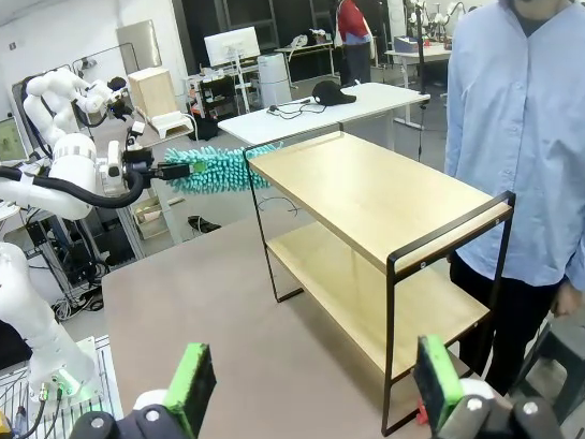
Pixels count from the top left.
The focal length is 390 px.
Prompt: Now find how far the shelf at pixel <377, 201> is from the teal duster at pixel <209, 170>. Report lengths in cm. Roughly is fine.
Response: I get 44 cm.

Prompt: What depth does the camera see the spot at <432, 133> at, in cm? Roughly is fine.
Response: Around 368 cm.

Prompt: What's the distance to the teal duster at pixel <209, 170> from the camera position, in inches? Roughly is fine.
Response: 32 in from the camera.

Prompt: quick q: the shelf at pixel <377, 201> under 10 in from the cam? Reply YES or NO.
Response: NO.

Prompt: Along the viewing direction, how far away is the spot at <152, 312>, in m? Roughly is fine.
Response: Close to 0.91 m.

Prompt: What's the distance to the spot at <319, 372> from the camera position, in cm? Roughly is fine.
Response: Approximately 67 cm.

